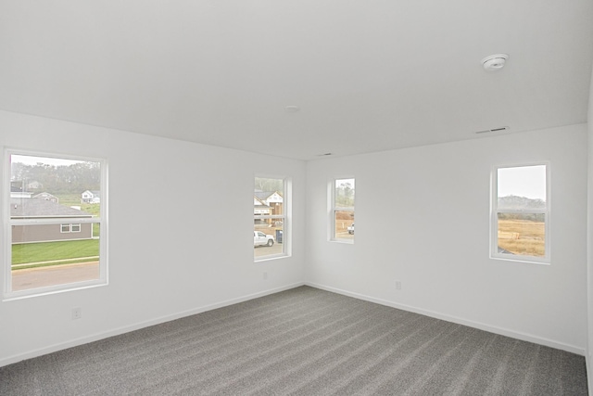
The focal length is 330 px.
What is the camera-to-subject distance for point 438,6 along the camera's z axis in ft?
4.79

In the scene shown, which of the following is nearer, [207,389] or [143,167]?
[207,389]

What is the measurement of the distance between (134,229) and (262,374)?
232cm

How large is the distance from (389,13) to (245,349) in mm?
3322

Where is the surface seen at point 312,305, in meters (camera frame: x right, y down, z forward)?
(0.25, 1.65, 5.02)

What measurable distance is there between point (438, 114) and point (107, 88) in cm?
292

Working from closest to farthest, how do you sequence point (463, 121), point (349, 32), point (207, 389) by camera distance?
point (349, 32) < point (207, 389) < point (463, 121)

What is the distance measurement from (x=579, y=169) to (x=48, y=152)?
560 centimetres

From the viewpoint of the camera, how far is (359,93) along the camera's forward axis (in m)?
2.57

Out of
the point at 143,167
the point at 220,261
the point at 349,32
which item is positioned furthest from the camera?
the point at 220,261

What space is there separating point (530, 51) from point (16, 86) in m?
3.56

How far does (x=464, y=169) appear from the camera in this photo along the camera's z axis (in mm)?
4293

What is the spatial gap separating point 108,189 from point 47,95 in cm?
134

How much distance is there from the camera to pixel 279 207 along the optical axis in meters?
6.08

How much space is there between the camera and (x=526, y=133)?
12.5ft

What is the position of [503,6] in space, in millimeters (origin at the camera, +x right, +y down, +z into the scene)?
(927, -859, 1459)

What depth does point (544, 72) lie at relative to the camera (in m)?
2.16

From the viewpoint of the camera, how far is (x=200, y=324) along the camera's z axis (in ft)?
13.8

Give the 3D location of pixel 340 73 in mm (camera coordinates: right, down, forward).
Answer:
(297, -837, 2197)

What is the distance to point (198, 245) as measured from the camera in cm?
466

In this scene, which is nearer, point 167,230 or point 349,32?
point 349,32

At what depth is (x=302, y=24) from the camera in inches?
63.9

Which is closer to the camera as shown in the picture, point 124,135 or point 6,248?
point 6,248
